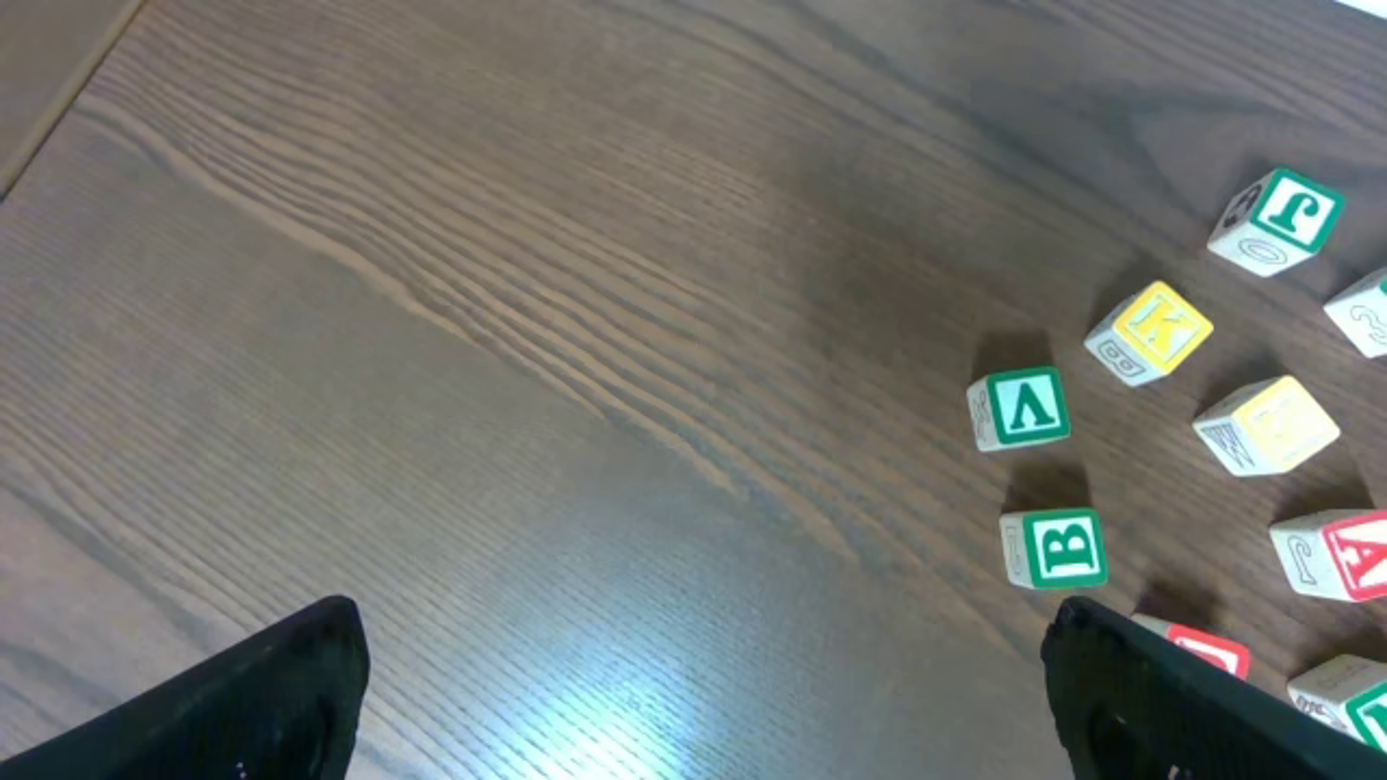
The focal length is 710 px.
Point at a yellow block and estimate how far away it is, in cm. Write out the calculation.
Pixel: (1162, 326)
Edges: (1135, 299), (1188, 353)
Span in pixels = √((1188 - 1135)² + (353 - 299)²) = 76 px
Physical span ≈ 3.0 cm
Distance = focal length × physical span / span in pixels = 710 × 3.0 / 76 = 28.0 cm
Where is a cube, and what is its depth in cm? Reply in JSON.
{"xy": [1273, 228], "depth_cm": 29.5}
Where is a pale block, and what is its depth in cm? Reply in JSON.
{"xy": [1264, 430], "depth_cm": 28.1}
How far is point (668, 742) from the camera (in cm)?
31.4
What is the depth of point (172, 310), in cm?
37.8
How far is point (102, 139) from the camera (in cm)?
40.3
